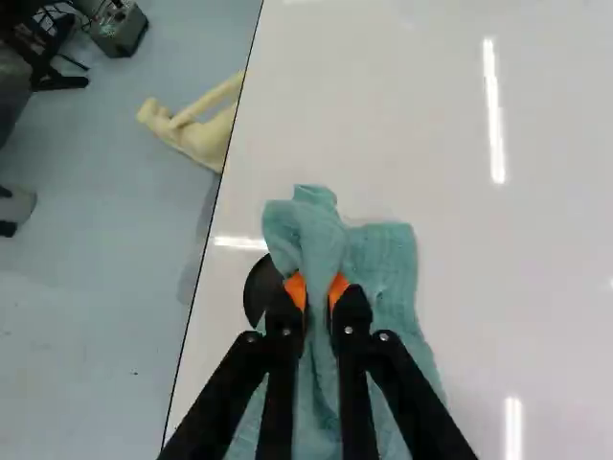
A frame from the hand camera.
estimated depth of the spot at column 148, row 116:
119 cm
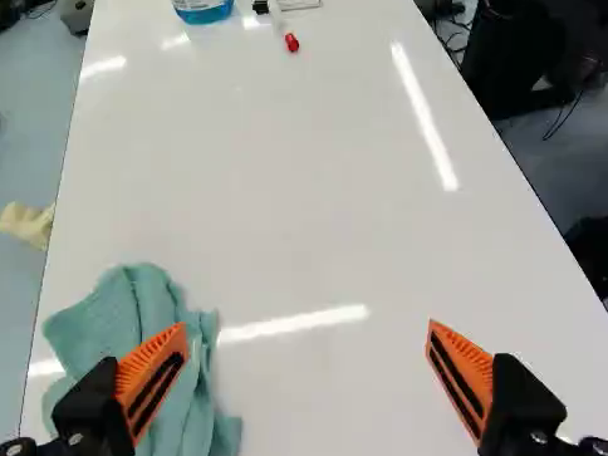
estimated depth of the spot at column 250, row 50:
53 cm
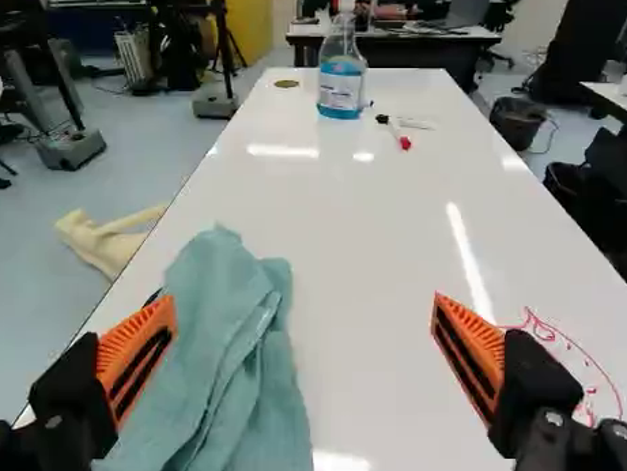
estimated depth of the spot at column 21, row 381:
102 cm
